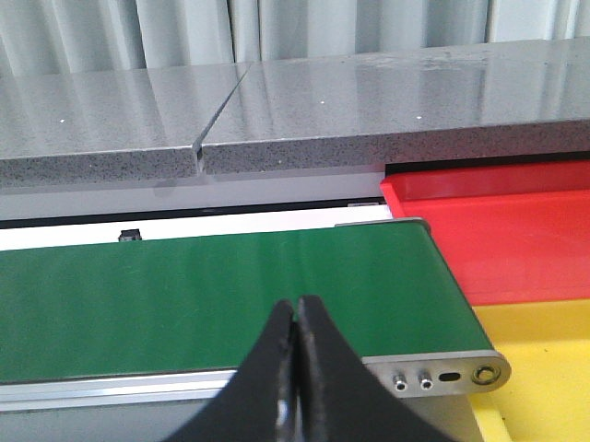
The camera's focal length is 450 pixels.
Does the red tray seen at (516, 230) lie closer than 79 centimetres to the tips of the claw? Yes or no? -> Yes
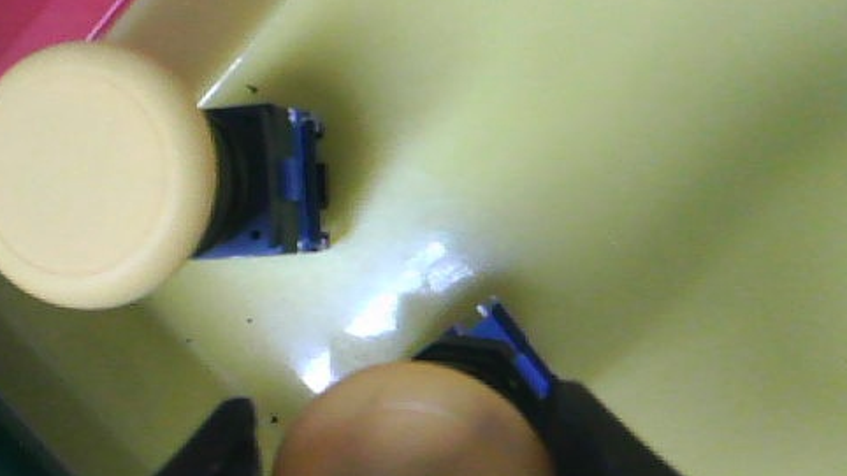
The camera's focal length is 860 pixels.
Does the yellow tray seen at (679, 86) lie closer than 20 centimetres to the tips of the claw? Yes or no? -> Yes
